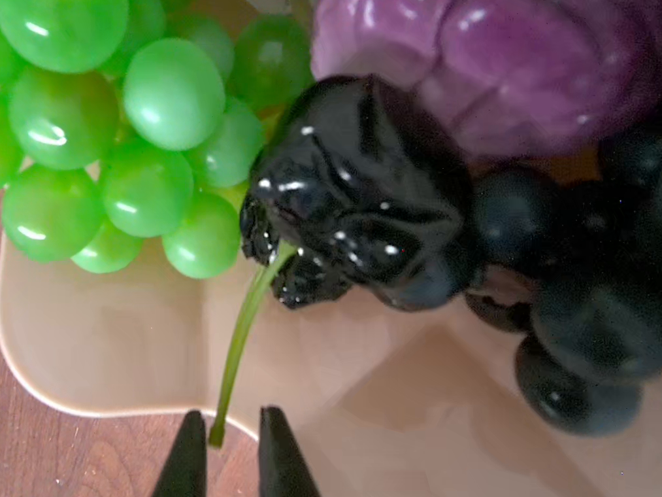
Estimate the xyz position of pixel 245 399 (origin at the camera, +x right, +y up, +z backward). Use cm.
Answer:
(-2.2, -3.4, -11.1)

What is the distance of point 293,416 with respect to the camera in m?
0.111

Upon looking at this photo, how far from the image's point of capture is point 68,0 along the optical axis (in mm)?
51

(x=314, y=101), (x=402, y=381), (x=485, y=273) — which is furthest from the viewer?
(x=402, y=381)

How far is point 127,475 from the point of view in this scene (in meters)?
0.213

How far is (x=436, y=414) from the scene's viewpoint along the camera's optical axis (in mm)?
111

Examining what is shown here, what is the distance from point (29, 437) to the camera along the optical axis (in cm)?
22.1

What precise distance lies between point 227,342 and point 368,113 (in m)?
0.073

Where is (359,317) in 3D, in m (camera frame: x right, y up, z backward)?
(0.006, -0.015, -0.118)

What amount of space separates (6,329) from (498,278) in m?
0.106

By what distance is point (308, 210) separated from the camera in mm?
67

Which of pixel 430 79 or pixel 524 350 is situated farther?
pixel 524 350

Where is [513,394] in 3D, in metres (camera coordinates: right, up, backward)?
(0.037, -0.028, -0.111)

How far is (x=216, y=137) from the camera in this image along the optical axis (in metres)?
0.081

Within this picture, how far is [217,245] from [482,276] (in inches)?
2.06

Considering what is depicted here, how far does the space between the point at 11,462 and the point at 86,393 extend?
7.82 inches

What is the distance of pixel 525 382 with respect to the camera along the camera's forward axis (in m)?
0.095

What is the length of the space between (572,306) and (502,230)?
1.6 centimetres

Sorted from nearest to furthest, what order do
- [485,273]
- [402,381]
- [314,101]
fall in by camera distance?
[314,101]
[485,273]
[402,381]

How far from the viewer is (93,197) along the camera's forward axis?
0.252ft

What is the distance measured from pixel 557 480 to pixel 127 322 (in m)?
0.097

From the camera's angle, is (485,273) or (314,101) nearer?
(314,101)

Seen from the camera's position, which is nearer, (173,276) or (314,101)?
(314,101)
